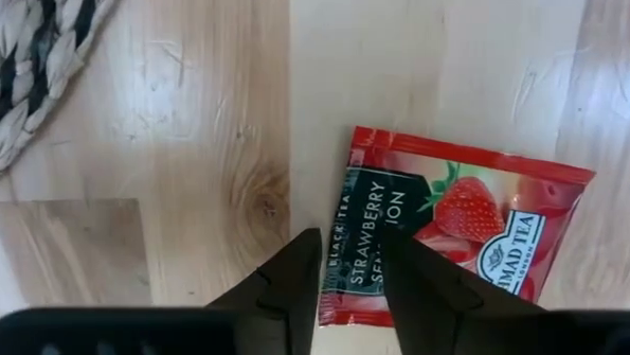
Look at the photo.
Please report the distance between the lens and pixel <180, 167>. Report lengths in metres. Digits only.

0.081

Give the depth of pixel <276, 235> relative to the camera. Report lengths in metres. Digits only.

0.089

how about pixel <366, 212>, is it farther than 0.2m from the camera
(yes/no)

no

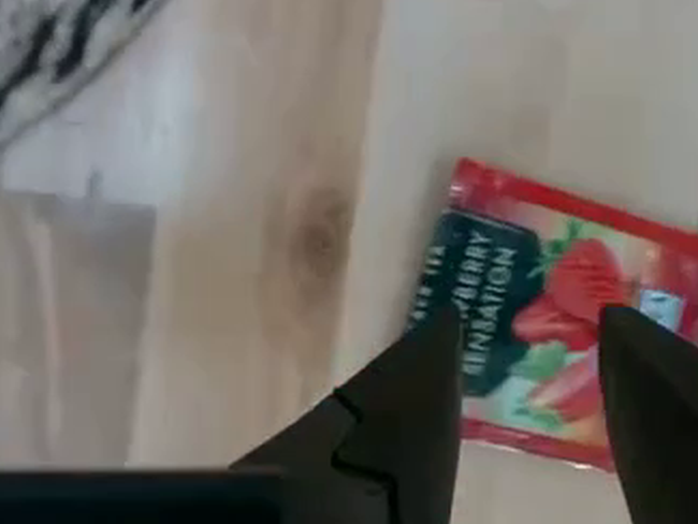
Please report the distance between the lens and pixel <192, 239>. Report lengths in metres. Digits only.

0.164

Give the depth of pixel <233, 368> relative to the camera. Report lengths in metres. Digits only.

0.169

how about pixel <486, 306>, is it farther than 0.3m from the camera
(yes/no)

no

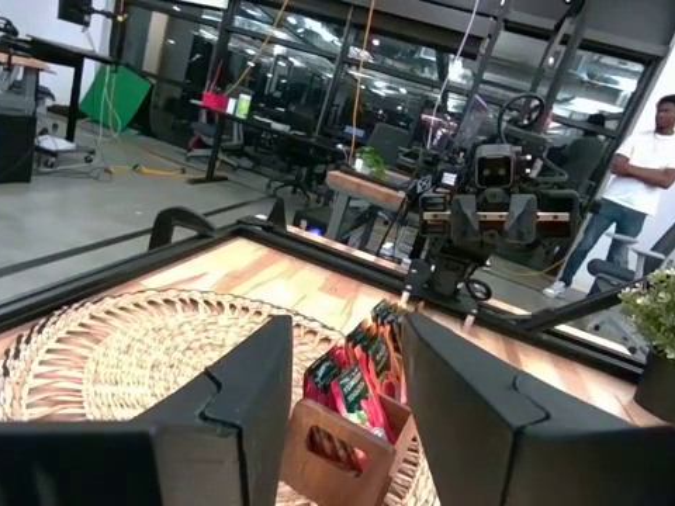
Please report the distance between the lens and pixel <251, 69>. Report lengths in metres. Digits only.

4.186

Give the depth of pixel <287, 111> relative to the camera. Report lengths in metres. Digits only.

4.124

how about pixel <179, 318>, is it farther than 0.2m from the camera
(yes/no)

yes

